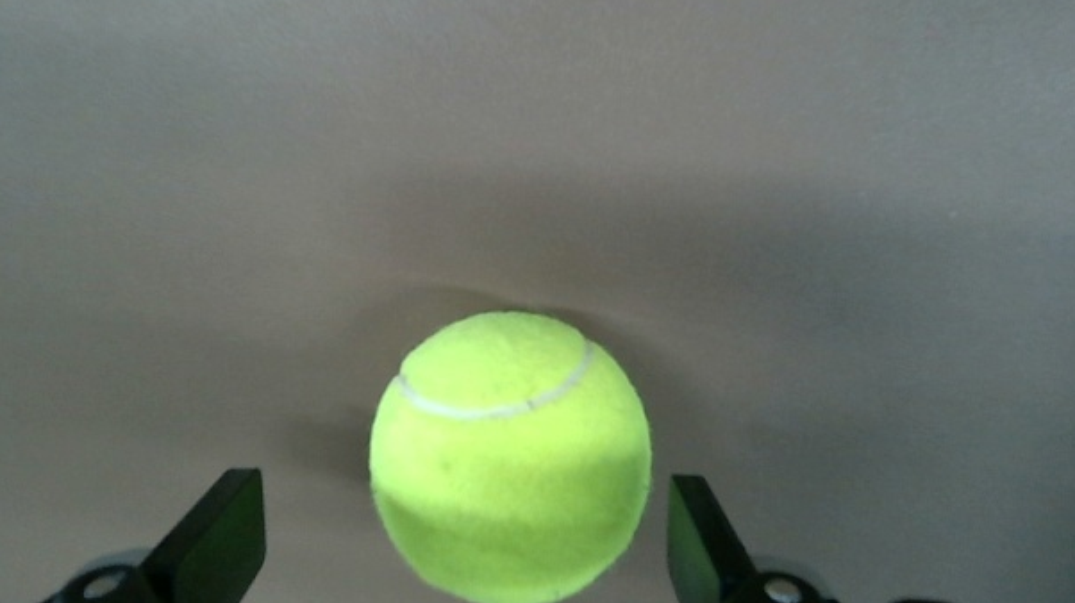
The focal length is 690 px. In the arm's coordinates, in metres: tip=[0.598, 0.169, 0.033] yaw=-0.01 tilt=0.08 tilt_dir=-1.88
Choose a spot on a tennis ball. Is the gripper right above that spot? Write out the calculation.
Tennis ball: at (509, 439)
Where the gripper would land: (471, 489)
Offset right in the picture ≈ 0.010 m
Offset up in the picture ≈ 0.021 m
Picture right, in the arm's axes = (cos(yaw), sin(yaw)) = (cos(-0.01), sin(-0.01)) = (1.000, -0.010)
Picture up, in the arm's axes = (-sin(yaw), cos(yaw)) = (0.010, 1.000)
Move = offset right · picture right + offset up · picture up = 0.010 · (1.000, -0.010) + 0.021 · (0.010, 1.000) = (0.010, 0.021) m
Goal = tip + move = (0.598, 0.169) + (0.010, 0.021) = (0.608, 0.190) m
Distance to move = √(0.010² + 0.021²) = 0.023 m
Lined up (within 0.02 m)? 0.023 ≥ 0.02, so no
